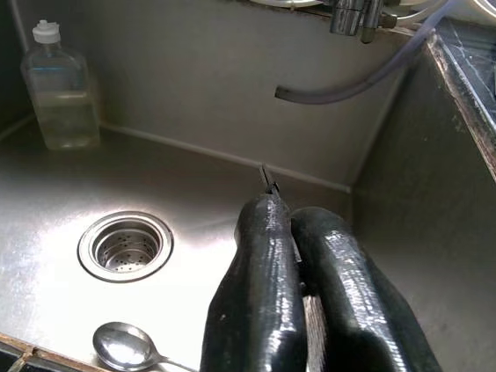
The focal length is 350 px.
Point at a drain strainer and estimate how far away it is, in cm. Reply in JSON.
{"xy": [127, 245], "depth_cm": 42.3}
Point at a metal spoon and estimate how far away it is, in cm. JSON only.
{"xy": [123, 346], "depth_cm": 31.4}
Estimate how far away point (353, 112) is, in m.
0.440
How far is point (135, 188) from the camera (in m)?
0.475
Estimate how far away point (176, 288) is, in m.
0.377
